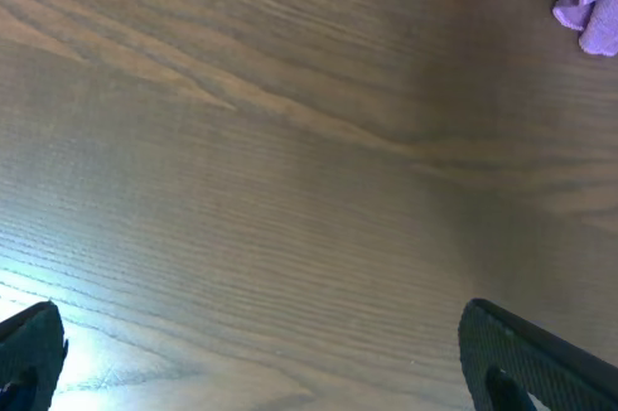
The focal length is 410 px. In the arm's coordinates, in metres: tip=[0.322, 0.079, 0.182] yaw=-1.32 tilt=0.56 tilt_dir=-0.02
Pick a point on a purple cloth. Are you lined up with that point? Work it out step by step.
Purple cloth: at (609, 3)
Spot straight below the gripper: (211, 261)
Error right in the image ≈ 0.294 m
Error up in the image ≈ 0.193 m
Image right, in the arm's axes = (cos(yaw), sin(yaw)) = (cos(-1.32), sin(-1.32)) = (0.248, -0.969)
Image up, in the arm's axes = (-sin(yaw), cos(yaw)) = (0.969, 0.248)
Move = error right * image right + error up * image up = 0.294 * (0.248, -0.969) + 0.193 * (0.969, 0.248) = (0.260, -0.237) m
Goal = tip + move = (0.322, 0.079) + (0.260, -0.237) = (0.582, -0.158) m
Distance to move = sqrt(0.260^2 + (-0.237)^2) = 0.352 m
Lined up (within 0.02 m)? 0.352 >= 0.02, so no
